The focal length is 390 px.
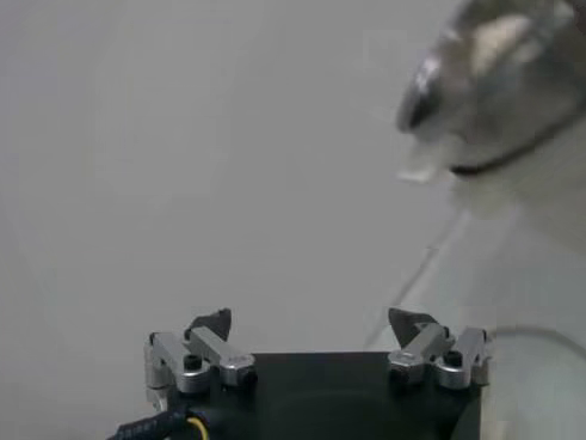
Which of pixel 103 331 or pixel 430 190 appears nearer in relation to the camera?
pixel 430 190

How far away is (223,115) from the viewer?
2.156 ft

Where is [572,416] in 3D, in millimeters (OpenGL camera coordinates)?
(225, -158, -314)

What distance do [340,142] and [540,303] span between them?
14.86 inches

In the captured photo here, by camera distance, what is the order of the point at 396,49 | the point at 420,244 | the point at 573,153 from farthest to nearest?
the point at 420,244, the point at 396,49, the point at 573,153

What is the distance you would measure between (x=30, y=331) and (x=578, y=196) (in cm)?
86.9

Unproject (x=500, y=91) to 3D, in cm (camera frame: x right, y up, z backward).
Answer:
(14.7, 9.1, -27.8)

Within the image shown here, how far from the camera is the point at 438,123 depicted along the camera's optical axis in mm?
329

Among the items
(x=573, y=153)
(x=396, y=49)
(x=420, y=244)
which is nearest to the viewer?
(x=573, y=153)

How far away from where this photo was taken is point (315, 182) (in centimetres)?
67.3

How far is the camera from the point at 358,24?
63.1 centimetres

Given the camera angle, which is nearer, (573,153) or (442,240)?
(573,153)

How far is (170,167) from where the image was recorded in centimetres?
67.2

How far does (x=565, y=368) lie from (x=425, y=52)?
0.499 meters

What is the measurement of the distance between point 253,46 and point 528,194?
47.5 centimetres

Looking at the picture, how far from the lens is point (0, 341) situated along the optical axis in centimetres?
73.2

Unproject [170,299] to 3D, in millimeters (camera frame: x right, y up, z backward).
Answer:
(-225, -145, -712)

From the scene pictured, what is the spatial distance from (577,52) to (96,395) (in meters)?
0.875

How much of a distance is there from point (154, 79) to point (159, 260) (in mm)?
309

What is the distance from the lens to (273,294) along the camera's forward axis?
708 millimetres

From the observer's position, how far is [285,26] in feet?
2.077

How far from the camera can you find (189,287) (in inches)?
27.87
